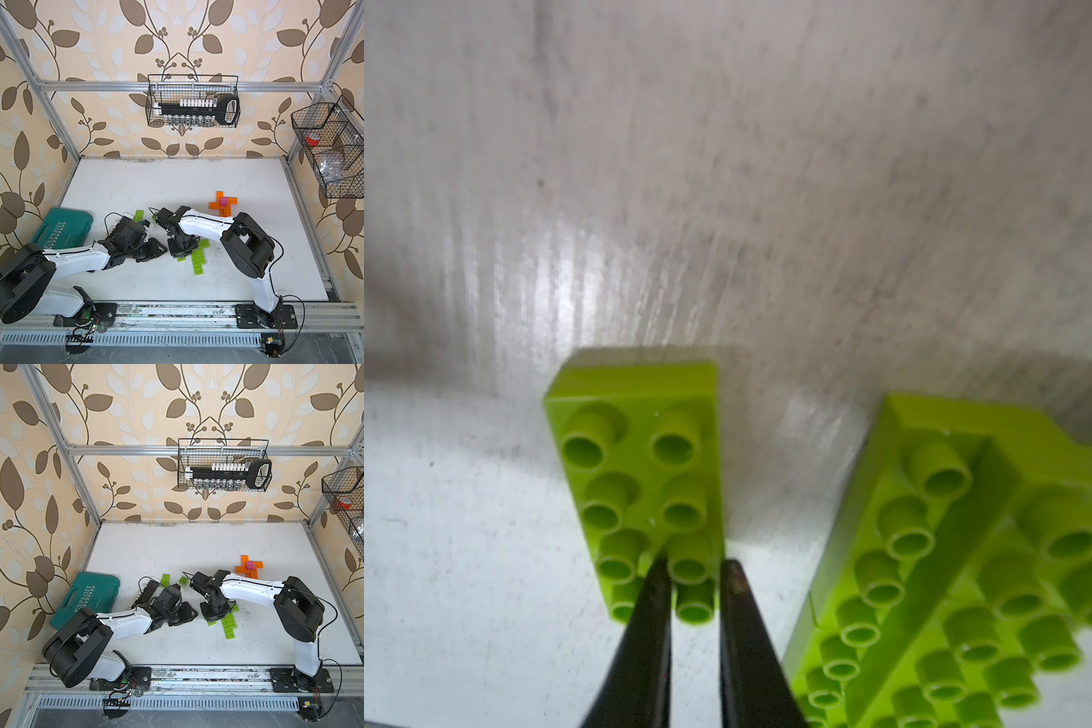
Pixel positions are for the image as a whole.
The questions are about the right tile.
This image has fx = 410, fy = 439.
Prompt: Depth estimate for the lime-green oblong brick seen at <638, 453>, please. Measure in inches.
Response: about 3.1 in

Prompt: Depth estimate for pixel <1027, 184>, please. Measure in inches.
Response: about 2.7 in

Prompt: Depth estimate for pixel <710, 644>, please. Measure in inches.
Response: about 5.1 in

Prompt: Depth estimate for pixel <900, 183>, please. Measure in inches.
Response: about 2.7 in

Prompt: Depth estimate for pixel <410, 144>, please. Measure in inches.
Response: about 2.3 in

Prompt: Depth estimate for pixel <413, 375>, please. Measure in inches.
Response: about 3.1 in

